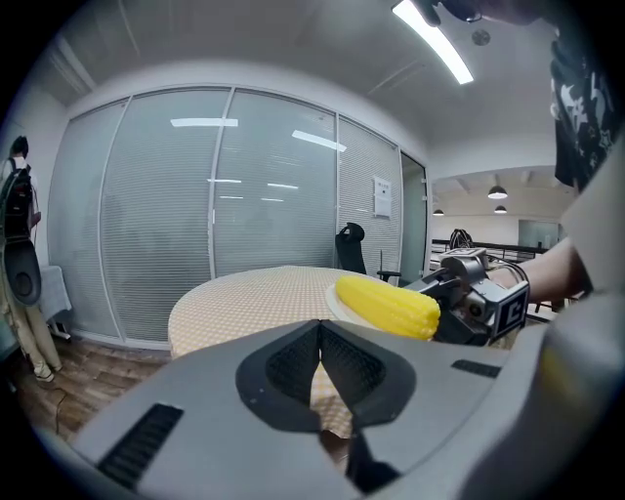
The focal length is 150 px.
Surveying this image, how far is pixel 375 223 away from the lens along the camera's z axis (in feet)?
5.21

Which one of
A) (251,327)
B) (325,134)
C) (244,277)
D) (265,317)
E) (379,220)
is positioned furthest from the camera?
(379,220)

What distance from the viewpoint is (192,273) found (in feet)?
2.97

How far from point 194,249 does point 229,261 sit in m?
0.28

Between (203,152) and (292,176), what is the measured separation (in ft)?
2.38

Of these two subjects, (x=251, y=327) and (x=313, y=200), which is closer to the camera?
(x=251, y=327)

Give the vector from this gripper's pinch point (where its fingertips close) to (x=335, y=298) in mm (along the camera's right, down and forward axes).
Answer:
(21, 14, 85)

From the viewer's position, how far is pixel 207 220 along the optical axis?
91.9 cm

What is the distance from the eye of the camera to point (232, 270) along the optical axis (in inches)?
40.91

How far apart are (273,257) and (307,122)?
1.29m

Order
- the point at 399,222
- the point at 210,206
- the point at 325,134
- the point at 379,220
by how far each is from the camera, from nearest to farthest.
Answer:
1. the point at 210,206
2. the point at 325,134
3. the point at 379,220
4. the point at 399,222

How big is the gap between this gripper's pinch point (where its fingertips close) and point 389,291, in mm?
87

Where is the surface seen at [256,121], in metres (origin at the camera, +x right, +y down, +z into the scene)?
(-0.481, -1.070, 0.953)

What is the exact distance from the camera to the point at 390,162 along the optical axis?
5.321 ft

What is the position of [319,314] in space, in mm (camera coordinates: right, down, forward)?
(18, 208, 444)

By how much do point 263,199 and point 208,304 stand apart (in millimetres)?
856

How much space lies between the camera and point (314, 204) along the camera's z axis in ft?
4.15

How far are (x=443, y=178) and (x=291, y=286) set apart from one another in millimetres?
2958

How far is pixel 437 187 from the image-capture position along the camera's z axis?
218.7 cm

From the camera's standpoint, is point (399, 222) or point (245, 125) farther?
point (399, 222)

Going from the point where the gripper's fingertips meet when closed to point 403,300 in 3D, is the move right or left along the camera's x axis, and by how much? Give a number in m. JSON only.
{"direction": "right", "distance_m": 0.082}

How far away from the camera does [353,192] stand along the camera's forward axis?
1.42 metres

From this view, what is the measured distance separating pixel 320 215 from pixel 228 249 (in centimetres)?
81.9

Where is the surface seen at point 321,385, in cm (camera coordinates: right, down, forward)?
(1.3, 23.0, 19.7)

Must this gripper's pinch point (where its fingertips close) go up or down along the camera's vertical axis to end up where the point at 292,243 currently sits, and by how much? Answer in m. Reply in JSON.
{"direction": "up", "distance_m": 0.103}

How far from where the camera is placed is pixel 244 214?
1.03 m

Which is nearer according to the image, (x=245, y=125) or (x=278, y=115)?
(x=245, y=125)
